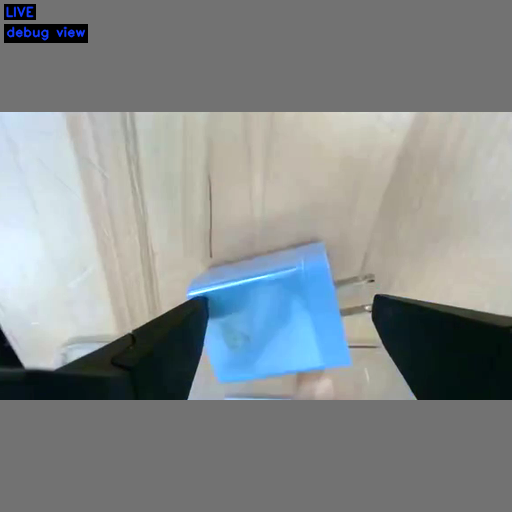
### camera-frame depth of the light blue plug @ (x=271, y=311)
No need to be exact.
11 cm

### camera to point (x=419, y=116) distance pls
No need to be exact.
10 cm

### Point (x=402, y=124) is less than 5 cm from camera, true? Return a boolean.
false

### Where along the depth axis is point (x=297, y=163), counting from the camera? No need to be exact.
11 cm

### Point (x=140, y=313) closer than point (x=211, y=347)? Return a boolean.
false

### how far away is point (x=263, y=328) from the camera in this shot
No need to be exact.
12 cm

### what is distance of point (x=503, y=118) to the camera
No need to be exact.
10 cm

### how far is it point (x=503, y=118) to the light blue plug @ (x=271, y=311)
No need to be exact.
11 cm

